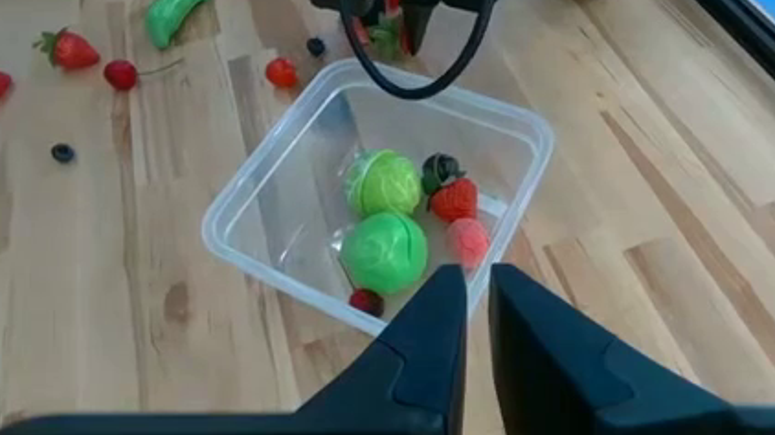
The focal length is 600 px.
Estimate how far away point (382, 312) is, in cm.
37.8
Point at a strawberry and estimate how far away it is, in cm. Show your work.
Location: (68, 48)
Edge pixels: (47, 31), (85, 66)
Size in pixels = sqrt((85 - 47)^2 + (66 - 31)^2) = 52 px
Actual size ≈ 4.7 cm
Distance from the camera = focal length * actual size / size in pixels = 600 * 4.7 / 52 = 54.2 cm
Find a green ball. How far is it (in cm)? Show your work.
Location: (386, 248)
Edge pixels: (347, 272), (423, 234)
Size in pixels = sqrt((423 - 347)^2 + (272 - 234)^2) = 85 px
Actual size ≈ 5.2 cm
Distance from the camera = focal length * actual size / size in pixels = 600 * 5.2 / 85 = 36.7 cm
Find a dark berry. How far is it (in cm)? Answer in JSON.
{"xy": [59, 151], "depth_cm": 47.9}
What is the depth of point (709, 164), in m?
0.428
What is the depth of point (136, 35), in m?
0.569
